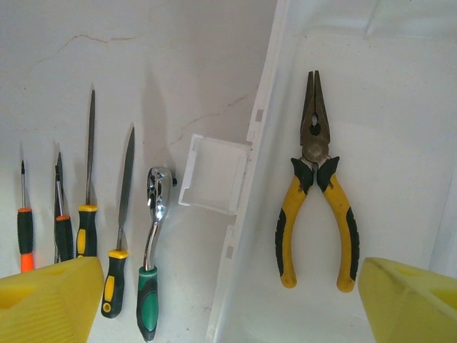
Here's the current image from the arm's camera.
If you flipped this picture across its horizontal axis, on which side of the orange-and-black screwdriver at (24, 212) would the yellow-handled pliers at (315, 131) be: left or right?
right
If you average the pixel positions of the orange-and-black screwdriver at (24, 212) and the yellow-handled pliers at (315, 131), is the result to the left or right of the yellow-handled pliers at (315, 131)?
left
